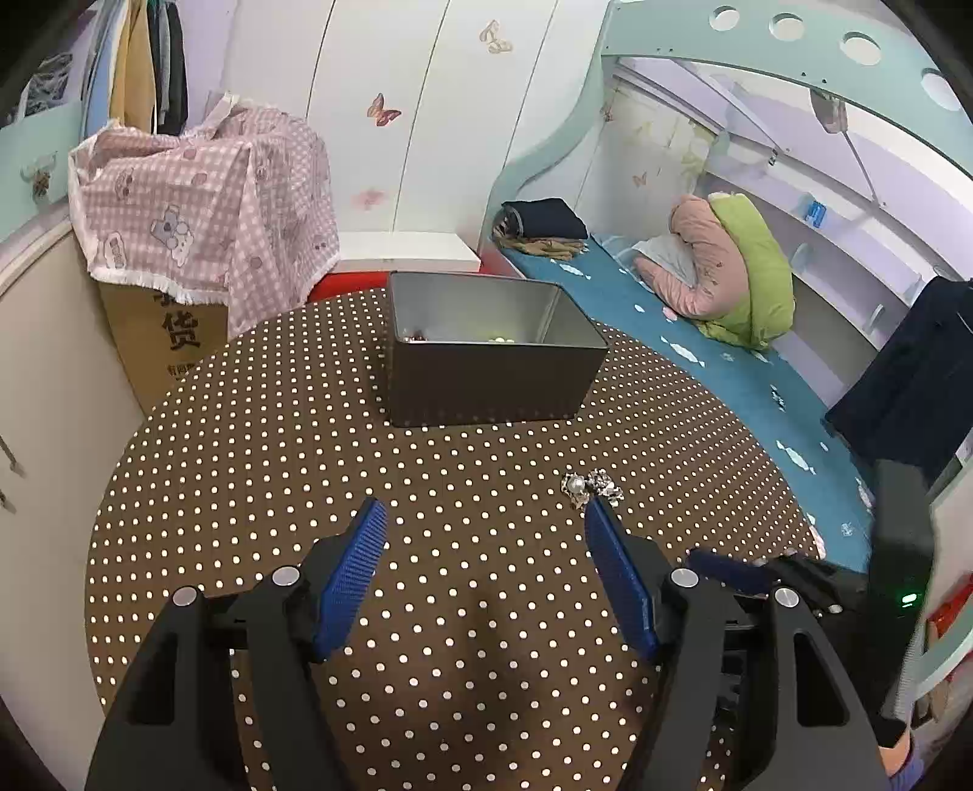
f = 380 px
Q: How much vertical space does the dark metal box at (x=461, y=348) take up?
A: 0.069 meters.
